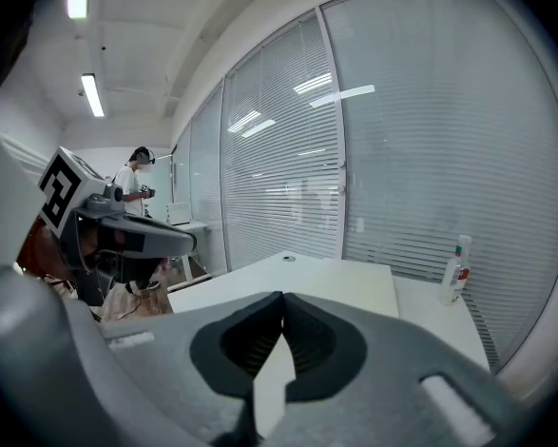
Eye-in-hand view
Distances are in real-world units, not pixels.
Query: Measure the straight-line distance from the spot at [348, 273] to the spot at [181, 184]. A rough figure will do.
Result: 3.1m
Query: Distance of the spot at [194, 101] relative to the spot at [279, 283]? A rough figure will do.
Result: 3.0m
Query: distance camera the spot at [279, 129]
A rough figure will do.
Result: 0.8m
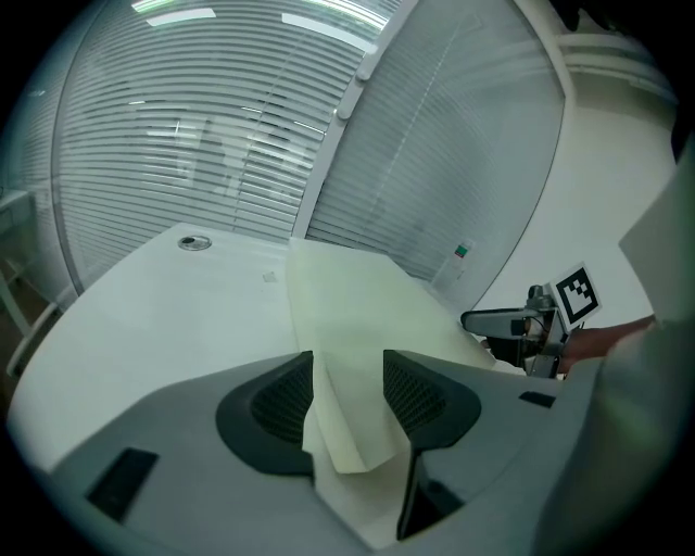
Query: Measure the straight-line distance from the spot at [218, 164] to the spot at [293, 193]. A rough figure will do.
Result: 0.2m
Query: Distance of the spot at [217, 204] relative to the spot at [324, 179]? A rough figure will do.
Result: 0.3m
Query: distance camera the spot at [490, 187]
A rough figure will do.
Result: 0.5m
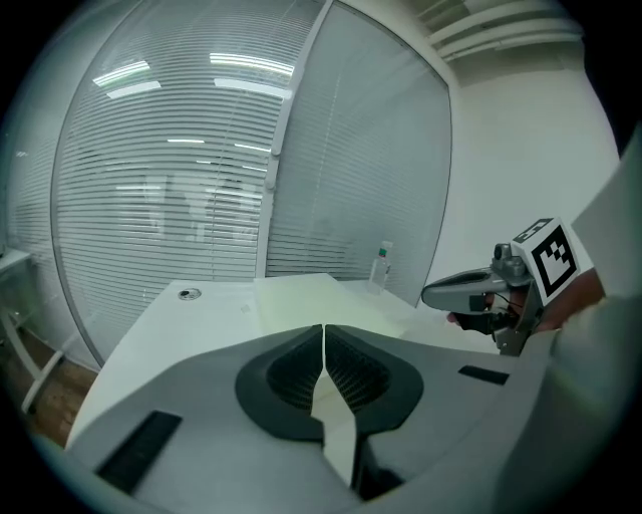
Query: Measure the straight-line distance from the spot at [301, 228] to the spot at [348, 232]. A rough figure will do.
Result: 0.2m
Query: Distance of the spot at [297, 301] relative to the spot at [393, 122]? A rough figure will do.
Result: 0.9m
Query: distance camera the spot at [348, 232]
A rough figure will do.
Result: 0.6m
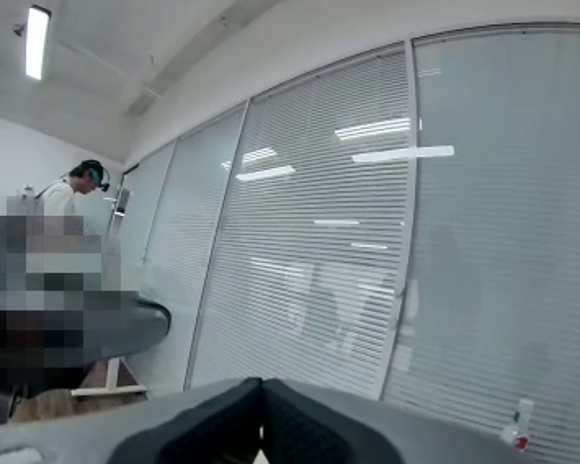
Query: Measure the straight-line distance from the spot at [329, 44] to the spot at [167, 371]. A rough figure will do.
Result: 2.5m
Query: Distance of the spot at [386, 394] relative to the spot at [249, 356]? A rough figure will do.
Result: 0.7m
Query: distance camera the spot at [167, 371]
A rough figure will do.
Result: 1.5m
